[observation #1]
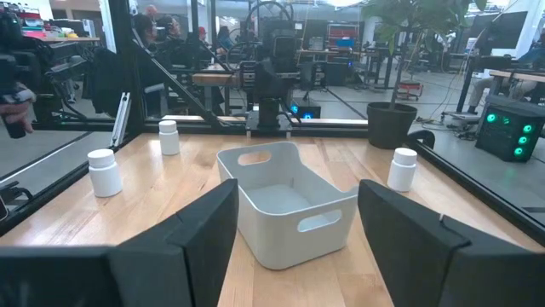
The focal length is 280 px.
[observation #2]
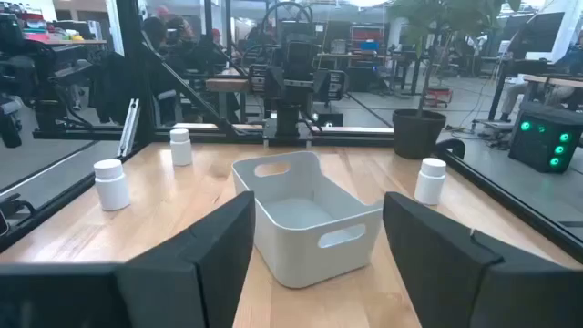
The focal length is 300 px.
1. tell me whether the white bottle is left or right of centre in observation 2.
Right
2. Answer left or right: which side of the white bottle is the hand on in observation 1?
Right
